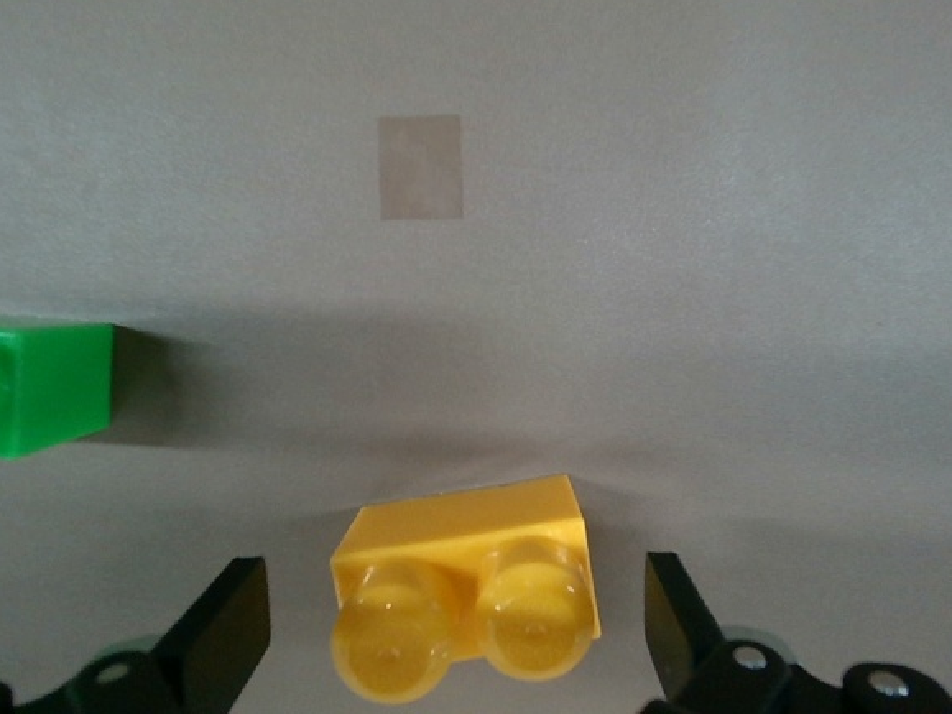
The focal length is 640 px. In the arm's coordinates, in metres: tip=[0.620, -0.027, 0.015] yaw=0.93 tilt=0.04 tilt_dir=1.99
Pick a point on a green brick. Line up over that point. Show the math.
Green brick: at (40, 375)
Going straight down, the gripper lands at: (460, 567)
Error right in the picture: about -0.101 m
Error up in the picture: about 0.053 m
Picture right, in the arm's axes = (cos(yaw), sin(yaw)) = (cos(0.93), sin(0.93)) = (0.598, 0.802)
Picture up, in the arm's axes = (-sin(yaw), cos(yaw)) = (-0.802, 0.598)
Move = error right * picture right + error up * picture up = -0.101 * (0.598, 0.802) + 0.053 * (-0.802, 0.598) = (-0.103, -0.049) m
New position = tip + move = (0.620, -0.027) + (-0.103, -0.049) = (0.517, -0.076) m
Length of the move = sqrt((-0.103)^2 + (-0.049)^2) = 0.114 m
Already lined up (within 0.02 m)? 0.114 >= 0.02, so no
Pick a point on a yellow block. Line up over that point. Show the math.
Yellow block: at (479, 573)
Going straight down, the gripper lands at: (460, 567)
Error right in the picture: about 0.006 m
Error up in the picture: about 0.004 m
Picture right, in the arm's axes = (cos(yaw), sin(yaw)) = (cos(0.93), sin(0.93)) = (0.598, 0.802)
Picture up, in the arm's axes = (-sin(yaw), cos(yaw)) = (-0.802, 0.598)
Move = error right * picture right + error up * picture up = 0.006 * (0.598, 0.802) + 0.004 * (-0.802, 0.598) = (0.000, 0.007) m
New position = tip + move = (0.620, -0.027) + (0.000, 0.007) = (0.620, -0.020) m
Length of the move = sqrt(0.000^2 + 0.007^2) = 0.007 m
Already lined up (within 0.02 m)? 0.007 < 0.02, so yes
